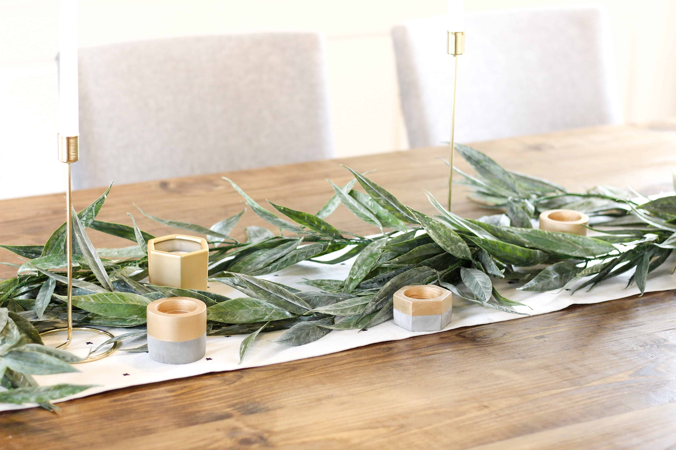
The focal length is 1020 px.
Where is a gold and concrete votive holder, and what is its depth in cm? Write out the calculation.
Position in the image: (176, 330)
Edge pixels: (174, 363), (180, 297)
Apparent span = √((180 - 174)² + (363 - 297)²) = 66 px
Physical span ≈ 6.8 cm
Distance from the camera = focal length × physical span / apparent span = 1020 × 6.8 / 66 = 105.1 cm
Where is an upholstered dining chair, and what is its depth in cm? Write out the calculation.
Position in the image: (200, 105)
Edge pixels: (80, 121), (326, 91)
Apparent span = √((326 - 80)² + (121 - 91)²) = 248 px
Physical span ≈ 47.5 cm
Distance from the camera = focal length × physical span / apparent span = 1020 × 47.5 / 248 = 195.4 cm
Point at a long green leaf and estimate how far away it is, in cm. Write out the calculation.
Position in the image: (564, 243)
Edge pixels: (510, 229), (614, 249)
Apparent span = √((614 - 510)² + (249 - 229)²) = 106 px
Physical span ≈ 12.4 cm
Distance from the camera = focal length × physical span / apparent span = 1020 × 12.4 / 106 = 119.3 cm
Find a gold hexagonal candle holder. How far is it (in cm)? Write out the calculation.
Position in the image: (422, 308)
Edge pixels: (394, 308), (452, 308)
Apparent span = 452 - 394 = 58 px
Physical span ≈ 6.4 cm
Distance from the camera = focal length × physical span / apparent span = 1020 × 6.4 / 58 = 112.6 cm
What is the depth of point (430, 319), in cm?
111.1
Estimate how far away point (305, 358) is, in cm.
106.6
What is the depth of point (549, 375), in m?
1.037
